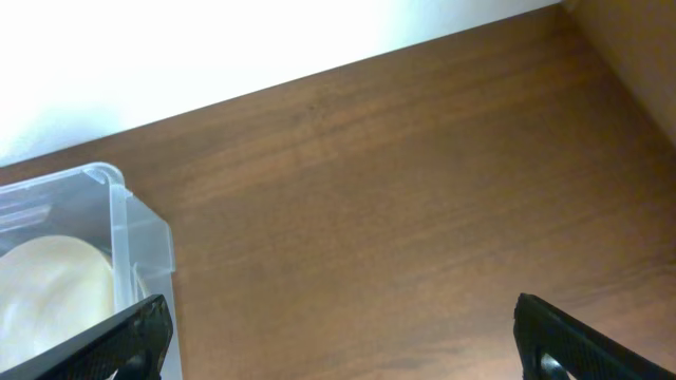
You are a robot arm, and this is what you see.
- how far left or right do the fingers have to go to be in line with the container at (76, 202)
Give it in centimeters.
- Left: 26.7 cm.
